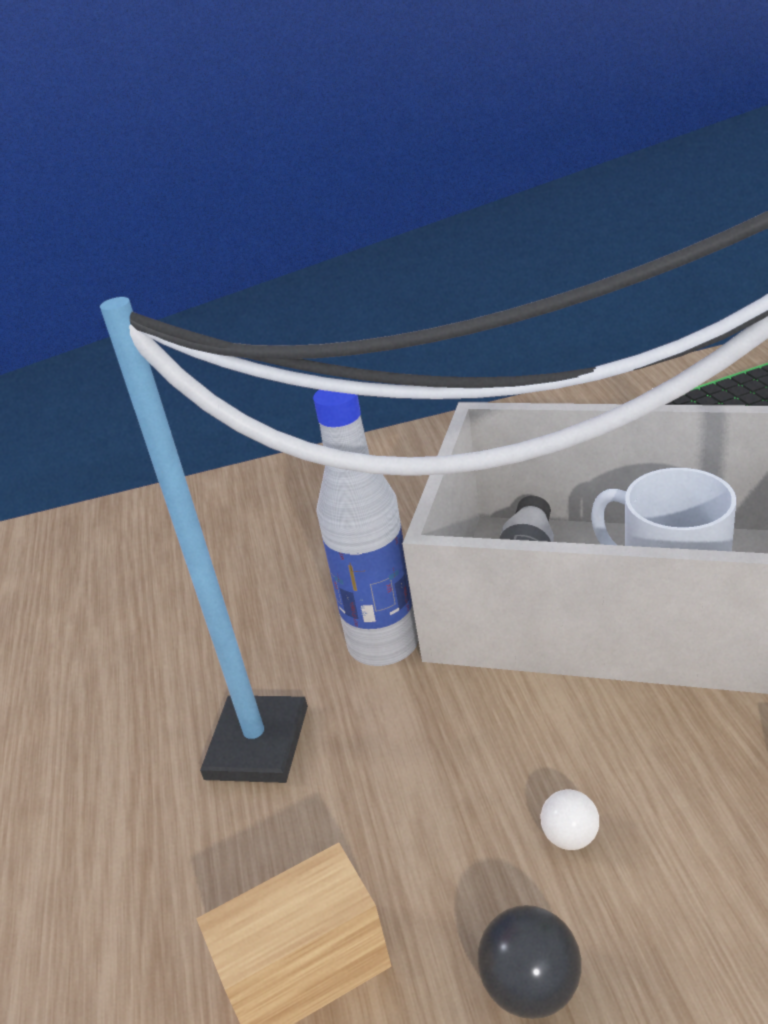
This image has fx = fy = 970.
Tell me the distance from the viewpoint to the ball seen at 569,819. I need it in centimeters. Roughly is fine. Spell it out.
sixty centimetres
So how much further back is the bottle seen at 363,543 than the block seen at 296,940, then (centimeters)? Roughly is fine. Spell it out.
eighteen centimetres
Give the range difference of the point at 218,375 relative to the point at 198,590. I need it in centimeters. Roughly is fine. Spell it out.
two hundred thirty-eight centimetres
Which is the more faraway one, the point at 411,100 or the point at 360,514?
the point at 411,100
